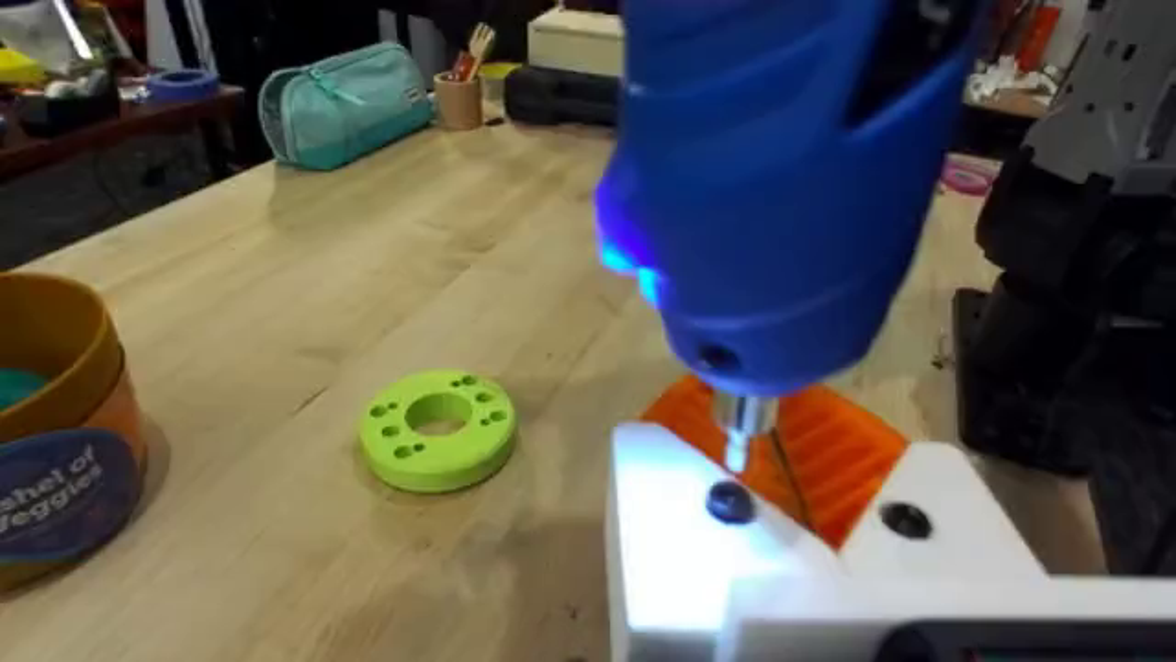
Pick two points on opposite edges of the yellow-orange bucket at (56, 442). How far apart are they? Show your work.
Physical span ~ 14.0 cm
Opposite edges: (73, 282), (73, 561)
Span in the image = 561 - 282 = 279 px
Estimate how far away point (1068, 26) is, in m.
1.84
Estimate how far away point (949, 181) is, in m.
0.78
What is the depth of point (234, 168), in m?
2.60
